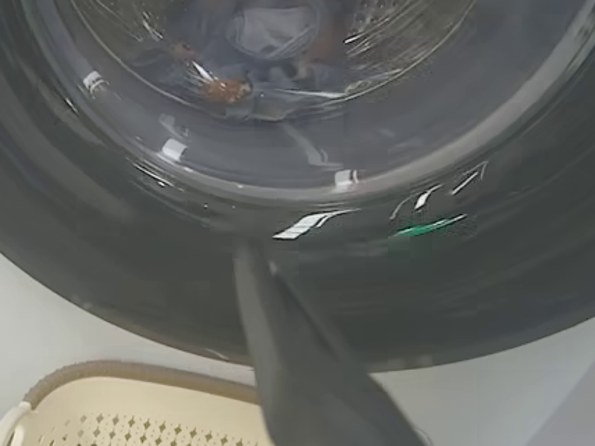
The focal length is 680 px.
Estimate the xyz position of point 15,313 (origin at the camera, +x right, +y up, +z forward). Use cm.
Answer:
(-20.8, -7.1, 48.3)

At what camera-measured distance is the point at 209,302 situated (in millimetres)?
436

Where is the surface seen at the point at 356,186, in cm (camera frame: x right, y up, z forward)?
(3.5, 2.1, 42.9)

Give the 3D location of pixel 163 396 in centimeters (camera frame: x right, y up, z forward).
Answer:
(-10.2, -13.7, 52.4)

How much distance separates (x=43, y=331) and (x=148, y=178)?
6.92 inches

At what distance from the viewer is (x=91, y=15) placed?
375 mm

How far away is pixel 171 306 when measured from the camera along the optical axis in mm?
436

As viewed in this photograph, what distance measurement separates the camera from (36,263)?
414mm

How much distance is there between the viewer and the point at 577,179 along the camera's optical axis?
0.408 metres

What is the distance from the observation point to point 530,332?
1.458ft

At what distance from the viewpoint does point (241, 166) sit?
1.386ft

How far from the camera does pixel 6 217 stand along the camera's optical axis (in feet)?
1.288

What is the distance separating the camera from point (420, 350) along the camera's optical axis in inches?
17.78

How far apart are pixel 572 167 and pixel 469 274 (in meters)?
0.081
